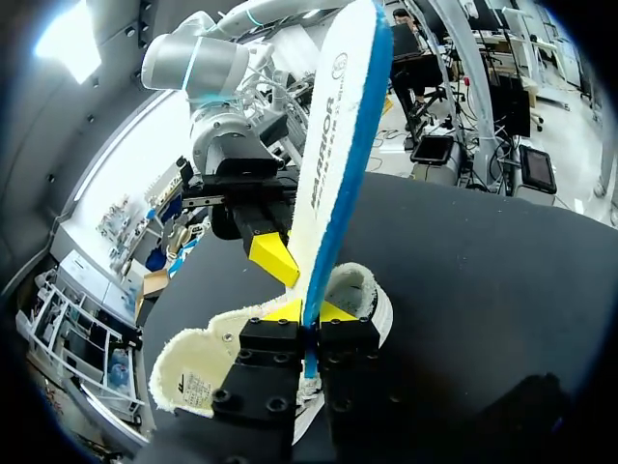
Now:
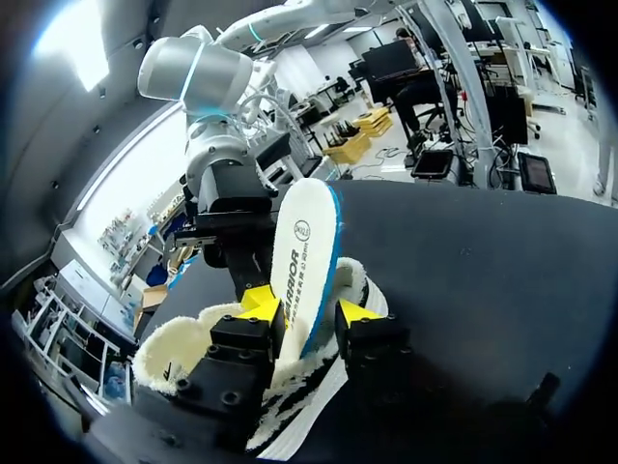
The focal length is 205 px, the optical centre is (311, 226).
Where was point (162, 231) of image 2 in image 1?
[160, 214]
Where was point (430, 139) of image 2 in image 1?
[430, 124]
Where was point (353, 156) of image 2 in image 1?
hidden
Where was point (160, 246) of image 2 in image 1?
[159, 229]
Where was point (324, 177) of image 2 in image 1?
hidden
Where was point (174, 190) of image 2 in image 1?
[171, 173]
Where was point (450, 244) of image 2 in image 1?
[449, 248]
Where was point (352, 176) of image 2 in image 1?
hidden
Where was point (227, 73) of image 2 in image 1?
[224, 67]
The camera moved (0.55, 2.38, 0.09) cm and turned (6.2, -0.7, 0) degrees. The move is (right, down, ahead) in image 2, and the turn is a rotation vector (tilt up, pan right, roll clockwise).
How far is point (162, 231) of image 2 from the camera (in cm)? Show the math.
Match in image 1: (160, 214)
Lens distortion: too large to triangulate
Depth ≈ 331.4 cm
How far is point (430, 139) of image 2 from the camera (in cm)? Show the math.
Match in image 1: (430, 124)
Lens distortion: too large to triangulate
Depth ≈ 103.9 cm
